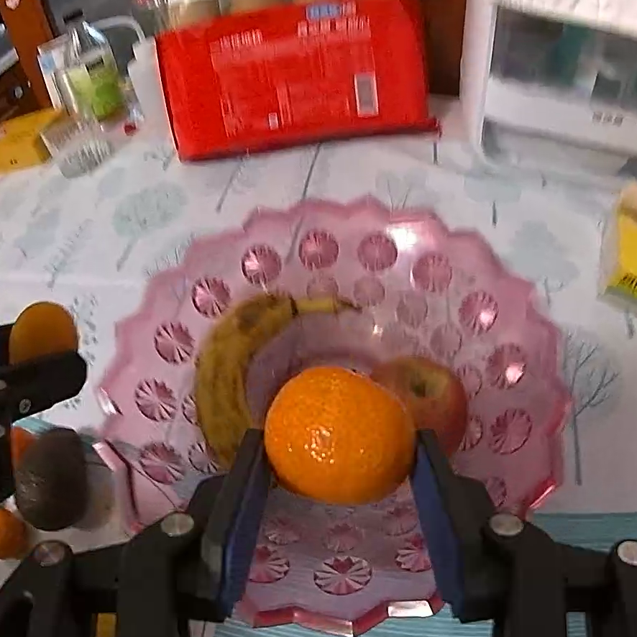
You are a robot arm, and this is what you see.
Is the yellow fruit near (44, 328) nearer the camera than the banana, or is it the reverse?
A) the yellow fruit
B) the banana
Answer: A) the yellow fruit
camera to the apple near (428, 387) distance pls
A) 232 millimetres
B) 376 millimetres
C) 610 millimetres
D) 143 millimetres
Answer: A) 232 millimetres
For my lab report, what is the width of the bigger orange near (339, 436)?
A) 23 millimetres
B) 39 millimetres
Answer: B) 39 millimetres
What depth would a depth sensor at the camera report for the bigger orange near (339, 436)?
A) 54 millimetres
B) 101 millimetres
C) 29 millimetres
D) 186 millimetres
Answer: B) 101 millimetres
